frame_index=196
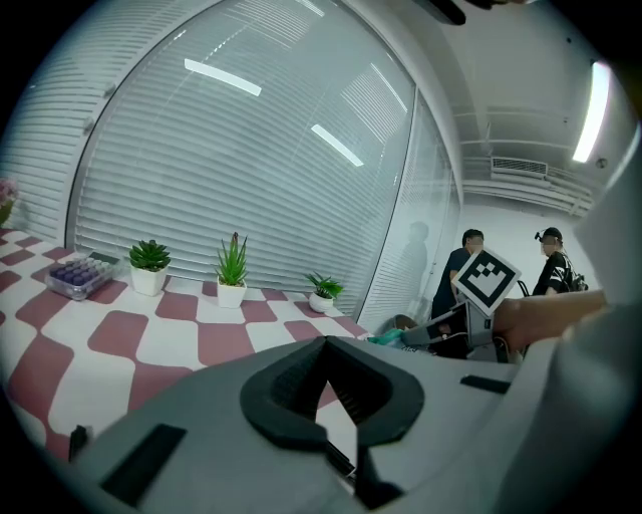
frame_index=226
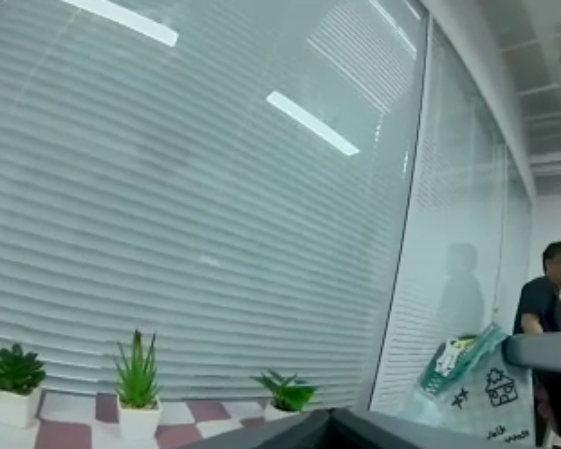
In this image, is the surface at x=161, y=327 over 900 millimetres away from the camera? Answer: Nope
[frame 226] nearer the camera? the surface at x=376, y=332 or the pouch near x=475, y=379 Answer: The pouch near x=475, y=379
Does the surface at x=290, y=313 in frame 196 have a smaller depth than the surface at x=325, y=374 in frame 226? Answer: Yep
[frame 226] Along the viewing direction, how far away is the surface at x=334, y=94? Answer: 673 millimetres
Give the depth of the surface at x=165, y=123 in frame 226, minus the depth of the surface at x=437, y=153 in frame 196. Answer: -543 millimetres
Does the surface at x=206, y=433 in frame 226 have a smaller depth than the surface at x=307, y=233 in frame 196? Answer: Yep
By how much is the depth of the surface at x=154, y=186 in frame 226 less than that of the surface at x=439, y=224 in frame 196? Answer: 818 millimetres
